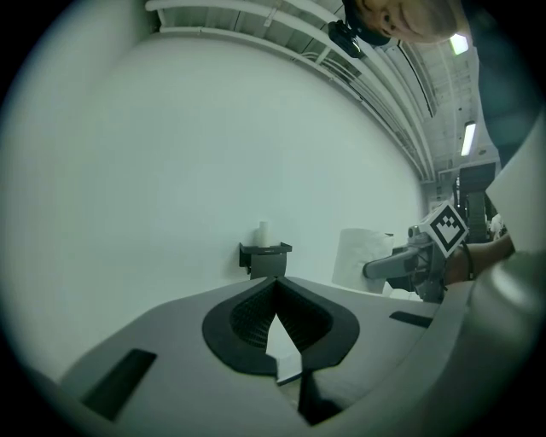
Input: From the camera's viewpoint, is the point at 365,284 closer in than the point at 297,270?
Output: yes
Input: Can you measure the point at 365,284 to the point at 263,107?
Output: roughly 0.814 m
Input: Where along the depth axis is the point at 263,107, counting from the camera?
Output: It's roughly 0.556 m from the lens.
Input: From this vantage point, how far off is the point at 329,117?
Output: That's 0.770 m.
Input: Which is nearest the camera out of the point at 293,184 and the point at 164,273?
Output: The point at 164,273 is closer.
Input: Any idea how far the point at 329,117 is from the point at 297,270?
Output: Around 1.064 m, point to point.
